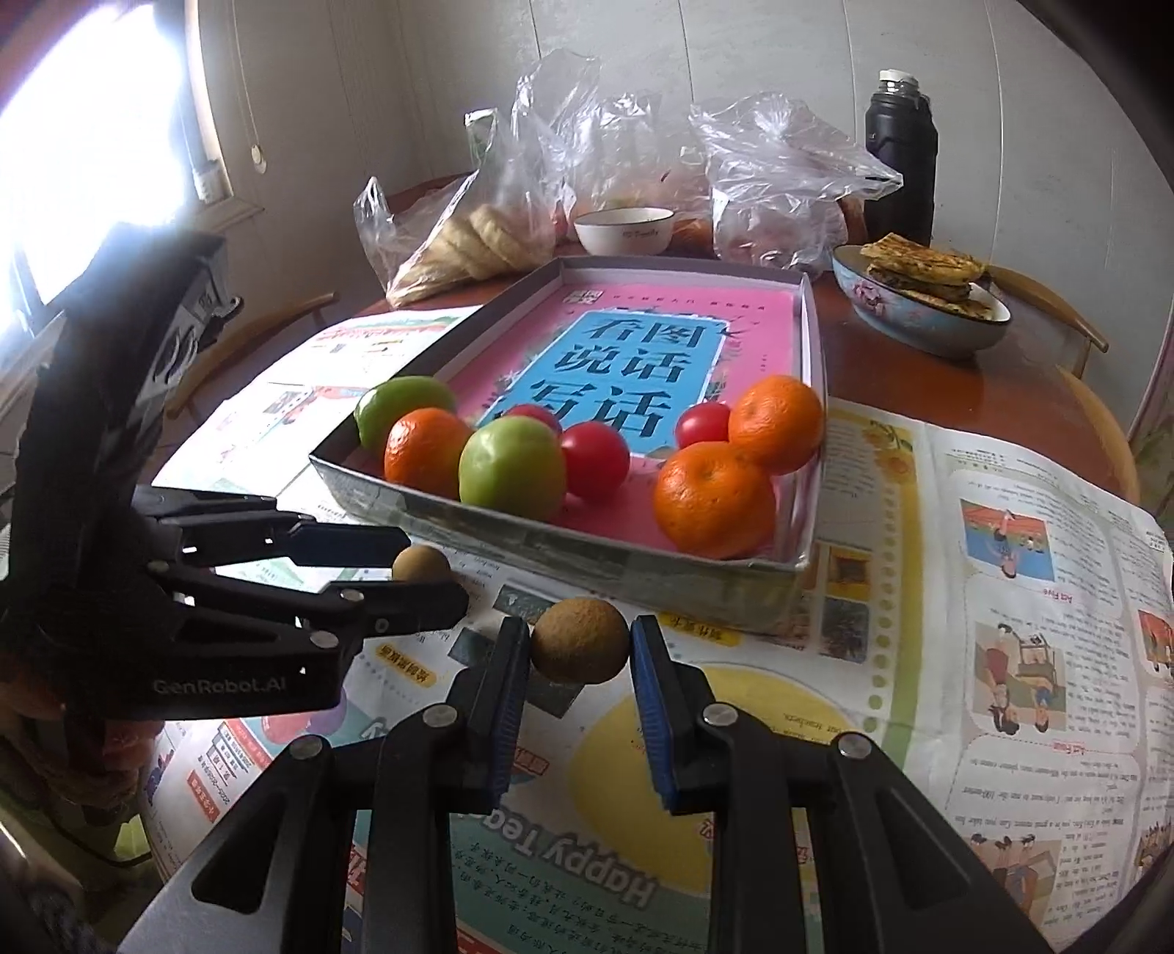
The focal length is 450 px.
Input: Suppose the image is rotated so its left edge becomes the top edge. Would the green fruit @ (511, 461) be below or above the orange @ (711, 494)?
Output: above
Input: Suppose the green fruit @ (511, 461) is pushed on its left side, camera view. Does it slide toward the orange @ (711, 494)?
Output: yes
